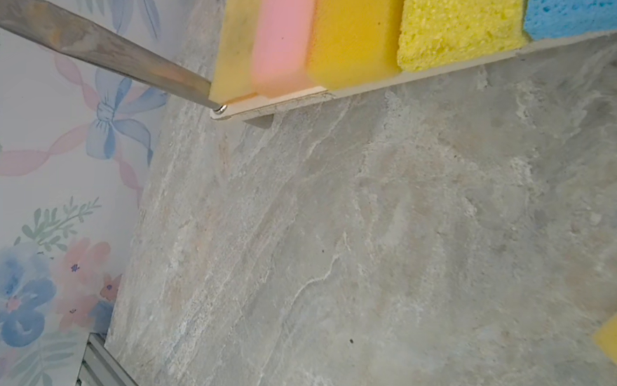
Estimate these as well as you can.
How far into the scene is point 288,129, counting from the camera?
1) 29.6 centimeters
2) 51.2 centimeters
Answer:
2) 51.2 centimeters
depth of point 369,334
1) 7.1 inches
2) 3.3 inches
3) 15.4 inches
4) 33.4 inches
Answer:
3) 15.4 inches
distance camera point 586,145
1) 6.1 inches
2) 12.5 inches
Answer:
2) 12.5 inches
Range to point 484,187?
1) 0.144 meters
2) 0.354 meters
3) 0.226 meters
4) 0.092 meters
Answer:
2) 0.354 meters
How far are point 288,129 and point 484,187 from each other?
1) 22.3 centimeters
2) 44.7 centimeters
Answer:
1) 22.3 centimeters
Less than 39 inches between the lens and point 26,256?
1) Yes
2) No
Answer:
1) Yes
